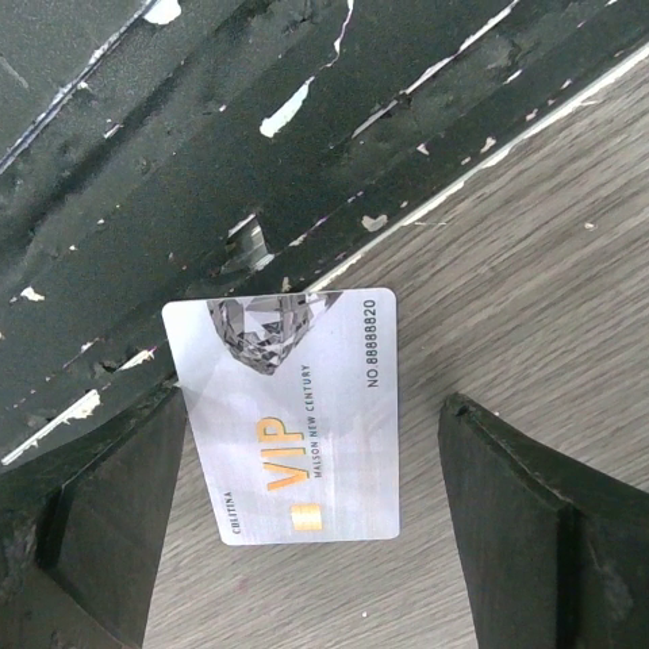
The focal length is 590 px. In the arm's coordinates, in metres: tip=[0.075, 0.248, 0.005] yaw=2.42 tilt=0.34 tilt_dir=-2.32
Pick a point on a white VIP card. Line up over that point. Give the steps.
White VIP card: pixel (285, 358)
Spot straight below the gripper: (308, 401)
Gap right in the picture ~ -0.005 m
Gap up in the picture ~ 0.014 m
Picture right, in the arm's axes = (cos(yaw), sin(yaw)) = (cos(2.42), sin(2.42)) = (-0.751, 0.661)
Picture up, in the arm's axes = (-sin(yaw), cos(yaw)) = (-0.661, -0.751)
Move = gap right * picture right + gap up * picture up = -0.005 * (-0.751, 0.661) + 0.014 * (-0.661, -0.751) = (-0.005, -0.014) m
Goal = tip + move = (0.075, 0.248) + (-0.005, -0.014) = (0.070, 0.234) m
Distance to move = sqrt((-0.005)**2 + (-0.014)**2) = 0.015 m
Lined up before moving (within 0.02 m)? 0.015 < 0.02, so yes
